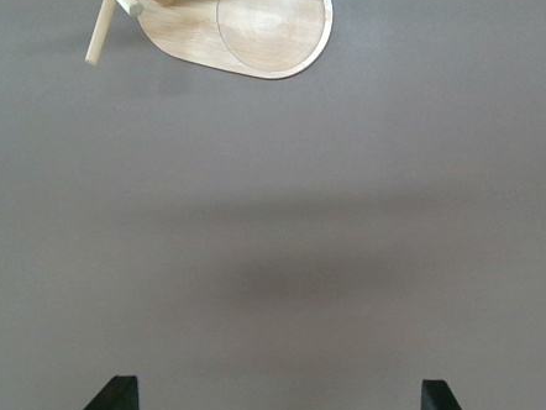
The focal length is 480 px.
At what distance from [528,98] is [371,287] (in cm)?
29.2

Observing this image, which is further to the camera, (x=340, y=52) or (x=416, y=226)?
(x=416, y=226)

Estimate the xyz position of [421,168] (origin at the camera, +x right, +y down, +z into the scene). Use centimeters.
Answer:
(17.7, -4.3, 55.8)

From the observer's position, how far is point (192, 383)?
64.5 cm

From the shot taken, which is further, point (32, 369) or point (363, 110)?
point (32, 369)

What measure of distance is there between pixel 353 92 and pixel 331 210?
0.466ft

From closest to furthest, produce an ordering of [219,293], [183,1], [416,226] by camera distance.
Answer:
1. [183,1]
2. [416,226]
3. [219,293]

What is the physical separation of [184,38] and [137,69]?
0.216 ft

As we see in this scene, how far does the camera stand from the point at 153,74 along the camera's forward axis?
1.825 feet

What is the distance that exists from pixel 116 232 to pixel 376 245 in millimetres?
319

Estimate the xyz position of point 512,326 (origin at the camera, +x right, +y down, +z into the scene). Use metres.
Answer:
(0.310, 0.158, 0.595)

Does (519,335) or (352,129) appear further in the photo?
(519,335)

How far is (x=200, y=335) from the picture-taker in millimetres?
628

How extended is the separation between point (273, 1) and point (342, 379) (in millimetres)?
475

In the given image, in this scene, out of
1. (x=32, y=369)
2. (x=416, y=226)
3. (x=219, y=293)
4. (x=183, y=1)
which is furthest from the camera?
(x=32, y=369)

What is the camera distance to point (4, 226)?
611 mm

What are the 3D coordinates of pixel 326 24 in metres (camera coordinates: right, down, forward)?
(0.059, -0.199, 0.522)

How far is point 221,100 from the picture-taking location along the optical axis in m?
0.557

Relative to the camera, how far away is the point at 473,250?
1.889 feet

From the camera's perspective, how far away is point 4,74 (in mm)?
569

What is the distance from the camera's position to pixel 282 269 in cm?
59.9

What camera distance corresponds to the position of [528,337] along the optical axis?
0.597 m

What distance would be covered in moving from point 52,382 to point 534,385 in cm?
64.5
